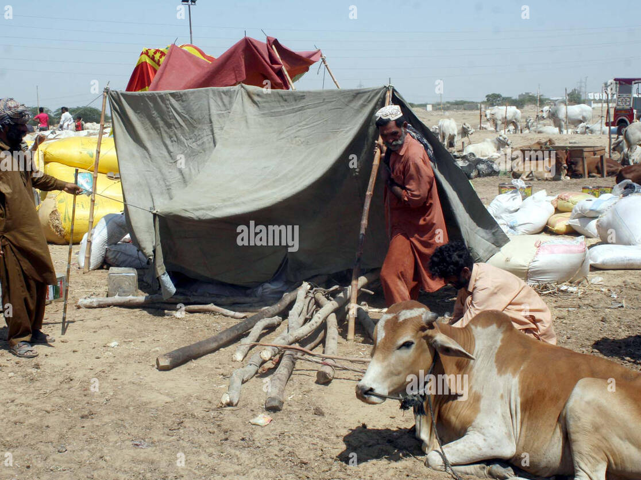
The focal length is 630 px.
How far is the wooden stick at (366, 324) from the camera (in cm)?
578.1
